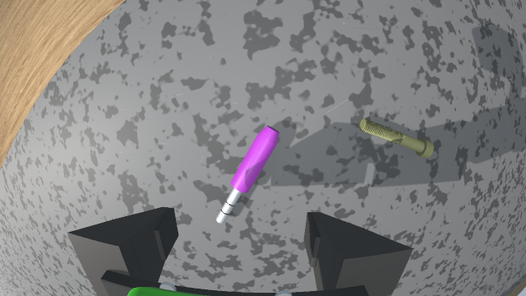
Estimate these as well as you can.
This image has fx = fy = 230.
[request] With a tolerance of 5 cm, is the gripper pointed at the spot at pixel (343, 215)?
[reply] No.
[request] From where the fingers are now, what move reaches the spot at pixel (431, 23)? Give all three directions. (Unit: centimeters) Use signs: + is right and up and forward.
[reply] 13.0, 11.9, 3.9
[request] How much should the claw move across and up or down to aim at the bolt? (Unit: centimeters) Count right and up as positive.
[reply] 9.5, 3.8
